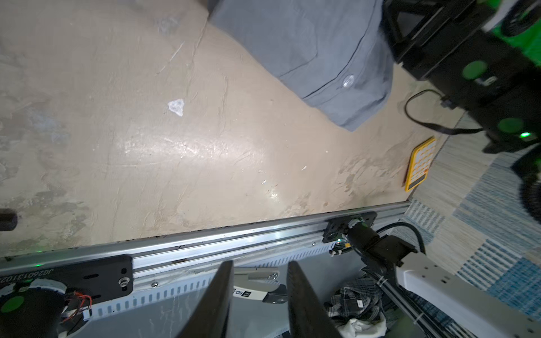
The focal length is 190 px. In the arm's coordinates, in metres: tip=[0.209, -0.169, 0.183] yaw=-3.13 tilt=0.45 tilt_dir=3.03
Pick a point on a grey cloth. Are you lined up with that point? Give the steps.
Grey cloth: pixel (316, 42)
Going straight down, the gripper lands at: (194, 139)
Gap right in the picture ≈ 0.117 m
Gap up in the picture ≈ 0.095 m
Picture right, in the arm's axes = (cos(yaw), sin(yaw)) = (cos(-3.13), sin(-3.13)) = (-1.000, -0.012)
Picture up, in the arm's axes = (-sin(yaw), cos(yaw)) = (0.012, -1.000)
Move = gap right × picture right + gap up × picture up = 0.117 × (-1.000, -0.012) + 0.095 × (0.012, -1.000) = (-0.116, -0.096) m
New position = tip + move = (0.209, -0.169) + (-0.116, -0.096) = (0.093, -0.265) m
Distance to move = √((-0.116)² + (-0.096)²) = 0.151 m
Lined up (within 0.02 m)? 0.151 ≥ 0.02, so no
